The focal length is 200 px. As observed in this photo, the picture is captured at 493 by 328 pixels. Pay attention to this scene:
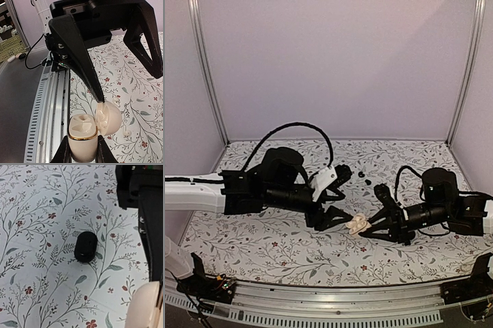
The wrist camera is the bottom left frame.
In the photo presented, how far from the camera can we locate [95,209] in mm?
444

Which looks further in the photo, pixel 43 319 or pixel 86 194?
pixel 86 194

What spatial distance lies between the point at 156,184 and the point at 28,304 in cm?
27.9

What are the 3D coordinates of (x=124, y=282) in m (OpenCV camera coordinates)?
(0.076, 0.064, 0.339)

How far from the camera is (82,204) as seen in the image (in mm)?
453

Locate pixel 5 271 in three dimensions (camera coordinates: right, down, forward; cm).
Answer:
(-14.4, 4.8, 35.0)

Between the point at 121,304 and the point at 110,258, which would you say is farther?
the point at 110,258

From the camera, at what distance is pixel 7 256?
14.58 inches

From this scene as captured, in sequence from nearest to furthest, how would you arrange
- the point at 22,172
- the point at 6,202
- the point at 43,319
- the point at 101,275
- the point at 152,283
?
the point at 152,283 → the point at 43,319 → the point at 101,275 → the point at 6,202 → the point at 22,172

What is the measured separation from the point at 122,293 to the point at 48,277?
0.439ft

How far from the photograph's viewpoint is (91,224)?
41.6 cm

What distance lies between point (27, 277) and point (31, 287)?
0.071 ft

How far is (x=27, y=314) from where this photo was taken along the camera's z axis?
305 mm

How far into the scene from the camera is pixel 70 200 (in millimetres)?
461

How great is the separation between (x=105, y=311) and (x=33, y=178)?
0.402 metres

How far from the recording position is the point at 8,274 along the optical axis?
34.7 centimetres

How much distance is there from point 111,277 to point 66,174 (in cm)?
33.0

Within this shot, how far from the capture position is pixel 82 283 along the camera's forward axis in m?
0.338

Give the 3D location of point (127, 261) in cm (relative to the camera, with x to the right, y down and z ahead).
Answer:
(8.8, 2.8, 36.5)

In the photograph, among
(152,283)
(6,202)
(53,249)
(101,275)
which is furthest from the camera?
(6,202)

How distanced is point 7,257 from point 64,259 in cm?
11.4

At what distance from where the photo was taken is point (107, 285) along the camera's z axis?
1.104 feet

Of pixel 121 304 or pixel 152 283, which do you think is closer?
pixel 152 283
